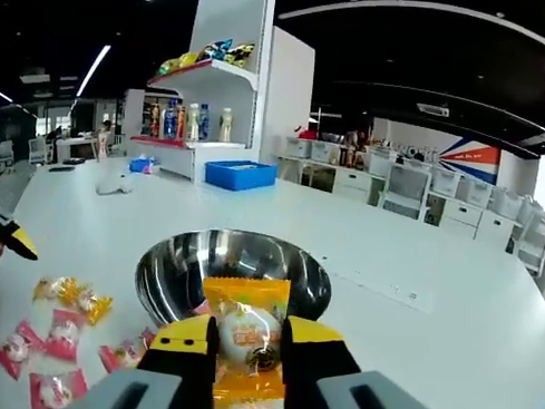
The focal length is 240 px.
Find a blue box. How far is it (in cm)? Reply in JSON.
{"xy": [227, 175], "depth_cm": 89.9}
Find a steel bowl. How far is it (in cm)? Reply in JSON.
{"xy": [173, 270], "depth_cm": 25.9}
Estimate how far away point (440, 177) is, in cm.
155.0
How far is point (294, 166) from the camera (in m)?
3.024
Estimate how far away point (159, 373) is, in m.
0.054
